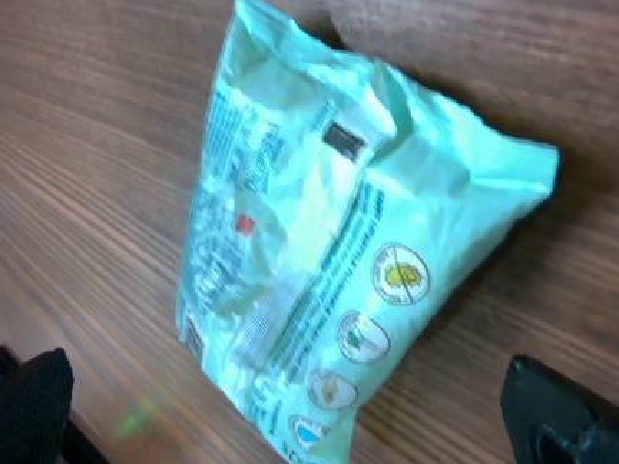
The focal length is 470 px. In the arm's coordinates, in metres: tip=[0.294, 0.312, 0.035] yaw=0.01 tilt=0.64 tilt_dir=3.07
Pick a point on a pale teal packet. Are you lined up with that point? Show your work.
Pale teal packet: pixel (366, 191)
Spot straight below the gripper: (331, 332)
Offset right in the image ≈ 0.005 m
Offset up in the image ≈ 0.035 m
Image right, in the arm's axes = (cos(yaw), sin(yaw)) = (cos(0.01), sin(0.01)) = (1.000, 0.010)
Image up, in the arm's axes = (-sin(yaw), cos(yaw)) = (-0.010, 1.000)
Move = offset right · image right + offset up · image up = 0.005 · (1.000, 0.010) + 0.035 · (-0.010, 1.000) = (0.005, 0.035) m
New position = tip + move = (0.294, 0.312) + (0.005, 0.035) = (0.299, 0.347) m
Length of the move = √(0.005² + 0.035²) = 0.035 m
Lined up (within 0.02 m)? 0.035 ≥ 0.02, so no
